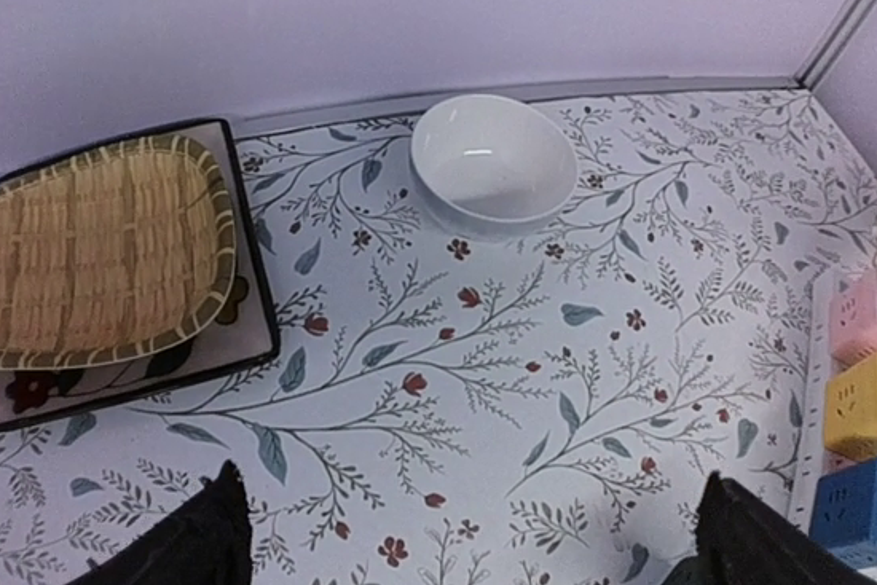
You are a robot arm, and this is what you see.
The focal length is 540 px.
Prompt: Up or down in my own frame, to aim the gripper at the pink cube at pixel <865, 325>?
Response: In the tool frame, the vertical direction toward the pink cube at pixel <865, 325> is down.

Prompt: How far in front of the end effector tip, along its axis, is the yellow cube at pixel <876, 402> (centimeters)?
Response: The yellow cube at pixel <876, 402> is 15.3 centimeters ahead.

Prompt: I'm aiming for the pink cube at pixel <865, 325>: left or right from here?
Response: That's right.

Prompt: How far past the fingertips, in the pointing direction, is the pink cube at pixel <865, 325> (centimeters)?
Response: About 22.1 centimeters.

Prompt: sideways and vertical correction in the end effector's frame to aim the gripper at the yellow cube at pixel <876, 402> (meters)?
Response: The in-plane displacement from the gripper axis to the yellow cube at pixel <876, 402> amounts to 0.275 meters right and 0.138 meters down.

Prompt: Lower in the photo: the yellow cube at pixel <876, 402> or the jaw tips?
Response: The jaw tips are lower in the photo.

